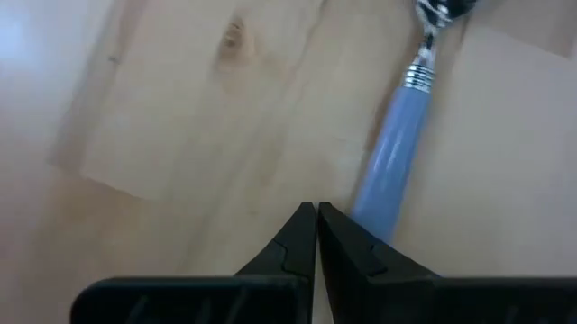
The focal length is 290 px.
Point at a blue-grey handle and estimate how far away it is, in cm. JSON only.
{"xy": [380, 196], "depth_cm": 9.7}
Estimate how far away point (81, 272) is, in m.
0.10
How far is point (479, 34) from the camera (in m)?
0.11
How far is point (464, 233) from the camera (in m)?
0.11
